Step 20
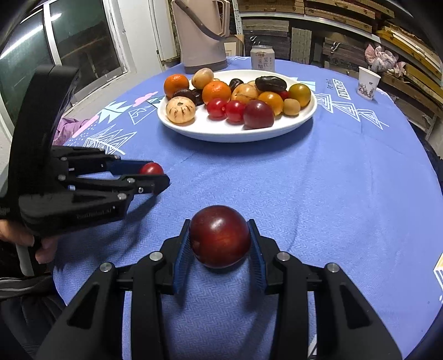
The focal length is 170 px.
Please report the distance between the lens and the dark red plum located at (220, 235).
Roughly 9.3 cm
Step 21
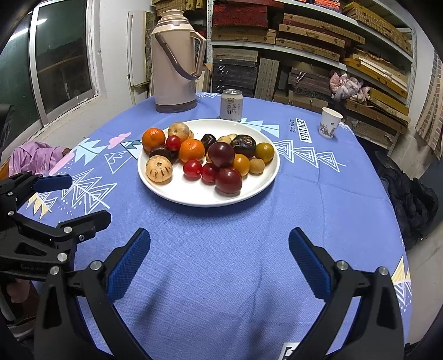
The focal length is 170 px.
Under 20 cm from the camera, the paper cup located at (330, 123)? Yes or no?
No
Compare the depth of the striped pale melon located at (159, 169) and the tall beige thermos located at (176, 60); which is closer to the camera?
The striped pale melon
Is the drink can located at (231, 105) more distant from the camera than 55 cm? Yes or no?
No
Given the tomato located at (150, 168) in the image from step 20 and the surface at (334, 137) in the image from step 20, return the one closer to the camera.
The tomato located at (150, 168) in the image from step 20
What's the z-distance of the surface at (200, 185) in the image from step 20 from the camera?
Roughly 17.4 cm
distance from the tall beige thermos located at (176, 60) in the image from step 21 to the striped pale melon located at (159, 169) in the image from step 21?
Roughly 38.1 cm
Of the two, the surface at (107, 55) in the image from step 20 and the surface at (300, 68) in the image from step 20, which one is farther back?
The surface at (107, 55) in the image from step 20
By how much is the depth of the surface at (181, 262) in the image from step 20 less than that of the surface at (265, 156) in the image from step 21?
20.8 cm
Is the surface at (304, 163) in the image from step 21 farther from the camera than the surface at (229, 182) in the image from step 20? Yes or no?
Yes
